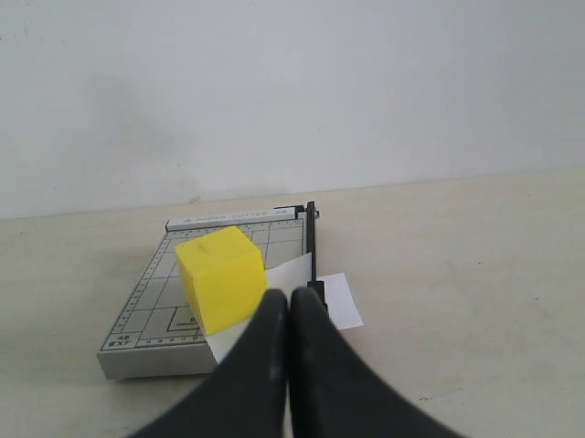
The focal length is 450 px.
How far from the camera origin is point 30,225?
740 mm

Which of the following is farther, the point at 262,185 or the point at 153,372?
the point at 262,185

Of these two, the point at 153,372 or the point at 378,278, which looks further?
the point at 378,278

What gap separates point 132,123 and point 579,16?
620 millimetres

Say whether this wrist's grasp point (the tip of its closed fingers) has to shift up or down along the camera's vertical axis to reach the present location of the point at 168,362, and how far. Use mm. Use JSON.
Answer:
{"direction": "down", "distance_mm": 107}

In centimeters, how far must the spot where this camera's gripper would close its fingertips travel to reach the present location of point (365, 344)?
30.7

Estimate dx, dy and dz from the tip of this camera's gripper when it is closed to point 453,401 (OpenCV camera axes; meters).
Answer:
(0.122, 0.120, 0.220)

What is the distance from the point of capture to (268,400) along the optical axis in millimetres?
69

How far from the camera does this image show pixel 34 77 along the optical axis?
0.666 m

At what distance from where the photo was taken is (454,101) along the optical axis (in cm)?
62.6

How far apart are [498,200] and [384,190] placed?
0.510 feet

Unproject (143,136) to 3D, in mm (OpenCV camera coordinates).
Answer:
(-225, -97, 692)

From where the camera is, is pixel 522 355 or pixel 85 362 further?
pixel 85 362

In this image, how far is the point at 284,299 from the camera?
0.108m

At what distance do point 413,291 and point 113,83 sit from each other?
505 mm

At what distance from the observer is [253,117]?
66.2 cm

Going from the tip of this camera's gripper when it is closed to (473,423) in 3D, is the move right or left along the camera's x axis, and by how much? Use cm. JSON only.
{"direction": "right", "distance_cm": 12.9}

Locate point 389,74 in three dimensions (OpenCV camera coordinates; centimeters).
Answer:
(13.5, -17.1, 61.7)

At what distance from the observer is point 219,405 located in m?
0.067

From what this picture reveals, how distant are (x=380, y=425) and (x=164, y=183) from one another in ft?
2.299

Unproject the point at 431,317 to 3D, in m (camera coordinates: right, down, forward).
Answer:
(0.132, 0.110, 0.423)

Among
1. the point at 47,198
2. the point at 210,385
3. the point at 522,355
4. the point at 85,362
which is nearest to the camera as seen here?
the point at 210,385

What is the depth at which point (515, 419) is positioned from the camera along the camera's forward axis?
0.320 metres

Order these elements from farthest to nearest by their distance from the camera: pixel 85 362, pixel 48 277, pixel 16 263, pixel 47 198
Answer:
pixel 47 198, pixel 16 263, pixel 48 277, pixel 85 362

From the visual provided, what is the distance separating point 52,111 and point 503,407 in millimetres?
688

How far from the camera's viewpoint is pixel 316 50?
611 millimetres

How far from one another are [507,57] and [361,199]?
0.878ft
